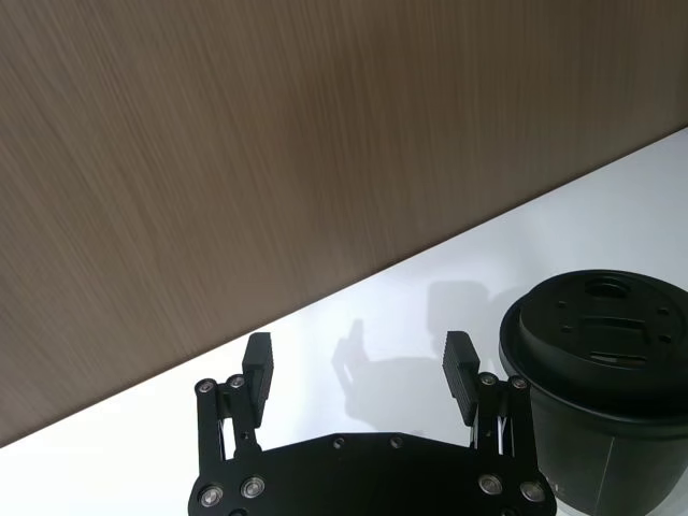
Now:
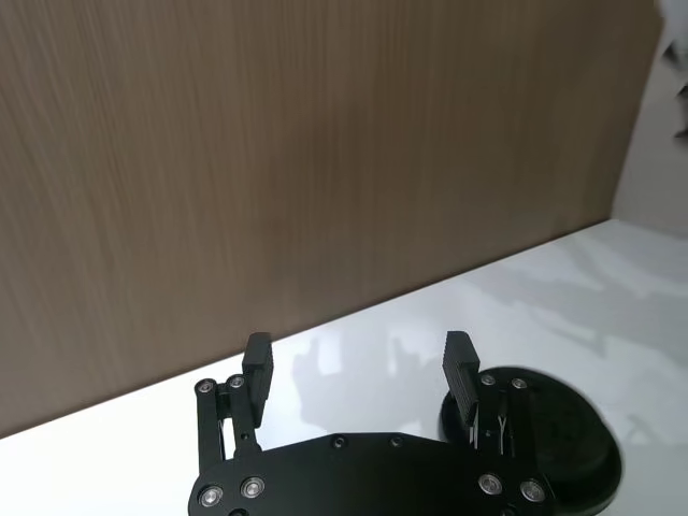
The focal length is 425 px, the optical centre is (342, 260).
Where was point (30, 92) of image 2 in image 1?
[42, 66]
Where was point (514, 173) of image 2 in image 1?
[579, 77]
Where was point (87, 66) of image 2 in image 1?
[89, 29]
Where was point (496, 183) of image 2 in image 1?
[557, 92]
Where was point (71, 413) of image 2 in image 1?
[146, 381]
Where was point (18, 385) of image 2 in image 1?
[94, 357]
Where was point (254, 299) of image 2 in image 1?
[303, 253]
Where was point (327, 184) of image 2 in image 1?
[360, 119]
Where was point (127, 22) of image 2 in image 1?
out of view
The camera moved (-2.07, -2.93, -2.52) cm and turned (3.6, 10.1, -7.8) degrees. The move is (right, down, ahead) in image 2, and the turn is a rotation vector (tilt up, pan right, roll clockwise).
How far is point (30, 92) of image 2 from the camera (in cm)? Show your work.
Match in image 1: (42, 66)
Lens distortion: small
Without the rotation = (42, 66) rotated by (-3.6, -10.1, 7.8) degrees = (-41, 23)
Parallax in x = -41 − 30 = -71 px
Pixels from centre = -41 − 342 = -383 px
Depth = (focal length × move right − pixels from centre × move ahead) / parallax = (425 × (-2.07) − (-383) × (-2.52)) / (-71) = (-879.75 − 965.16) / (-71) = -1844.91 / (-71) = 26.0 cm
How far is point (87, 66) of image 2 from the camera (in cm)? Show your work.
Match in image 1: (89, 29)
Lens distortion: small
Without the rotation = (89, 29) rotated by (-3.6, -10.1, 7.8) degrees = (24, -3)
Parallax in y = -3 − 66 = -69 px
Pixels from centre = -3 − 260 = -263 px
Depth = (focal length × move down − pixels from centre × move ahead) / parallax = (425 × (-2.93) − (-263) × (-2.52)) / (-69) = (-1245.25 − 662.76) / (-69) = -1908.01 / (-69) = 27.7 cm
